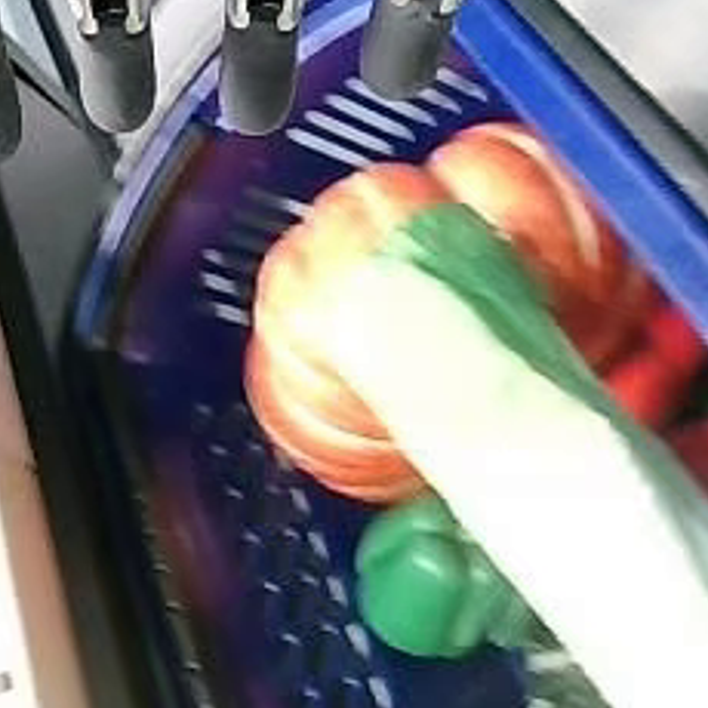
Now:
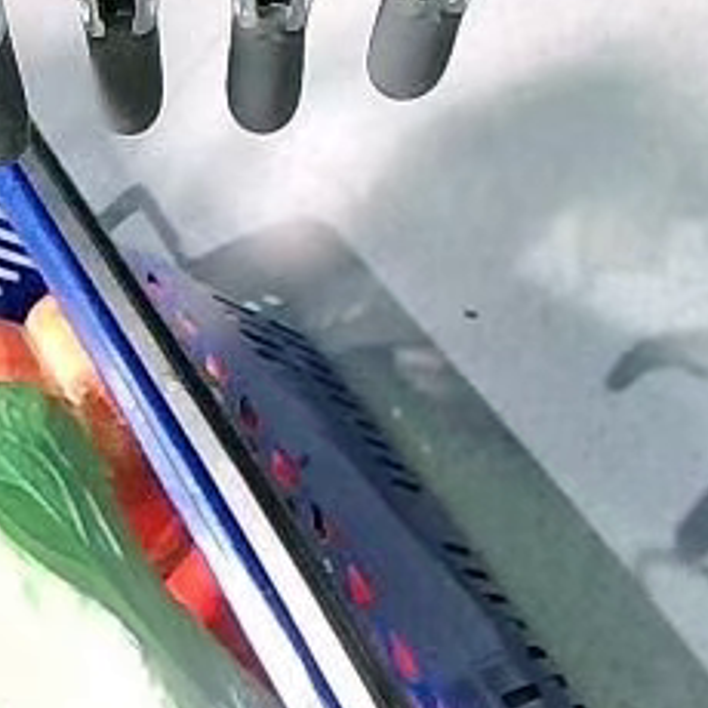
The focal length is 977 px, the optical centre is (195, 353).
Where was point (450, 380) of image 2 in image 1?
out of view
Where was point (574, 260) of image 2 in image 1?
out of view
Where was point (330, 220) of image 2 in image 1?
out of view
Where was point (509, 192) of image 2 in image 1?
out of view
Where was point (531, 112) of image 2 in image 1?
out of view
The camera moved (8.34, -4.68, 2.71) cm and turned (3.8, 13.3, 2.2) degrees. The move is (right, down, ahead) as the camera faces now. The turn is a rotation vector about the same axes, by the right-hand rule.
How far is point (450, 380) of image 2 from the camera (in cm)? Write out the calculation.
In image 1: out of view, so can't triangulate
Estimated depth ≈ 64.0 cm
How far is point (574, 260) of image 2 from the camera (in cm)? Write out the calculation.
In image 1: out of view, so can't triangulate
Estimated depth ≈ 61.8 cm
